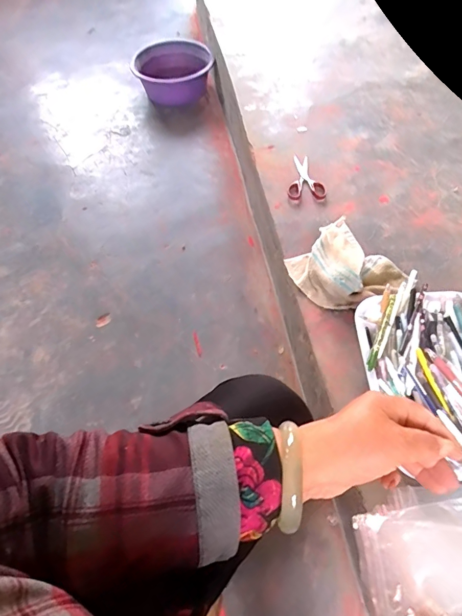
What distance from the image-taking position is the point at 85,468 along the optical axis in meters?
0.28

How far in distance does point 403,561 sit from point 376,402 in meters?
0.26

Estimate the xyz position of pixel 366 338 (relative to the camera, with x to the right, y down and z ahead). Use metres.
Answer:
(0.216, 0.049, 0.640)

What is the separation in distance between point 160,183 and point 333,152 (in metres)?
0.51

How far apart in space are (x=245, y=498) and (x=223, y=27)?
1.45 metres

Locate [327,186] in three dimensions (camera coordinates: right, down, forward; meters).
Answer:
(0.220, -0.278, 0.920)

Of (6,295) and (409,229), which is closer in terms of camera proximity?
(409,229)

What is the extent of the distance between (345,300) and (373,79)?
79.4 centimetres

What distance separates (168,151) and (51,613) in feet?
4.17

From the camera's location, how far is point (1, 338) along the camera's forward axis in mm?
946

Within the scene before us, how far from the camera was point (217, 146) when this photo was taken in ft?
4.17

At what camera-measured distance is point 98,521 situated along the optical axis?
0.26 meters

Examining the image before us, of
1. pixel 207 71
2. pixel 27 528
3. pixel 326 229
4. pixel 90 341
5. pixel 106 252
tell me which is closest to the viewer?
pixel 27 528

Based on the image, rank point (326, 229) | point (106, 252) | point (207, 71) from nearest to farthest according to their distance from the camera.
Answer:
point (326, 229)
point (106, 252)
point (207, 71)

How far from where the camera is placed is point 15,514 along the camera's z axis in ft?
0.81

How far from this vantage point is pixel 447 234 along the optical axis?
0.83m

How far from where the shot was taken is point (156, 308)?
976mm

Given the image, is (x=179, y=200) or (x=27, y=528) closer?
(x=27, y=528)

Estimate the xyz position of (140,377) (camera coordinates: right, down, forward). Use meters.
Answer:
(-0.202, 0.156, 0.901)

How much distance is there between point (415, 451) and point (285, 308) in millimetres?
642

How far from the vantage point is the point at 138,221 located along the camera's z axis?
1.13 m

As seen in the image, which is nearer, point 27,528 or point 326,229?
point 27,528

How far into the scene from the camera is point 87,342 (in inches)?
36.12
